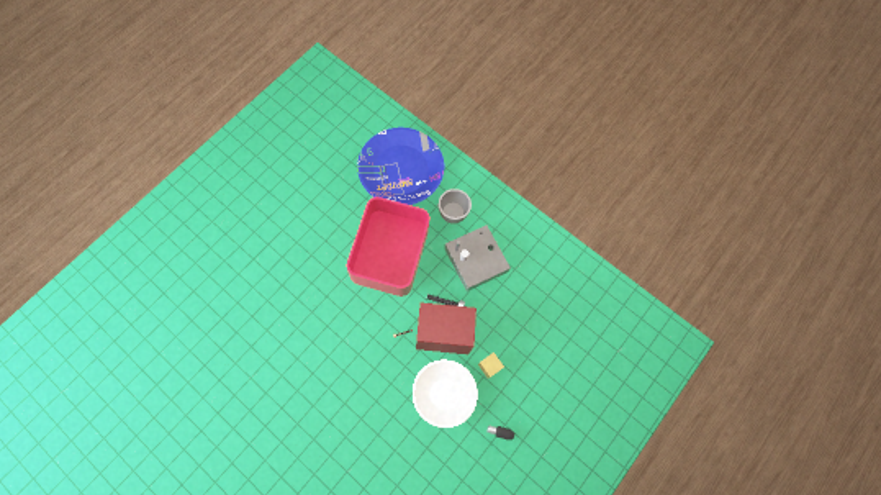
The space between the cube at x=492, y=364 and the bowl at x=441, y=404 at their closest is 2.1 cm.
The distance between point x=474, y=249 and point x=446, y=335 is 16.8 cm.
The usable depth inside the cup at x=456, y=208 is 3.8 cm.
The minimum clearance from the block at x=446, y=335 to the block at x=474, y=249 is 4.4 cm.
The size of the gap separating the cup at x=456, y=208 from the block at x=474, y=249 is 2.4 cm.
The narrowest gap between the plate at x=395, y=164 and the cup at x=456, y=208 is 1.9 cm.
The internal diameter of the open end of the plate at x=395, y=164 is 14.2 cm.
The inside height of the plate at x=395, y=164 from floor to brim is 1.5 cm.
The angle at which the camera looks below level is 72°.
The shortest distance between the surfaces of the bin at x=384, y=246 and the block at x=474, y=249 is 3.4 cm.
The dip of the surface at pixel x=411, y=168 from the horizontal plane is 0°.
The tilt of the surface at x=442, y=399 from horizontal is 0°.
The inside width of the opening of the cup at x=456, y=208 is 4.8 cm.
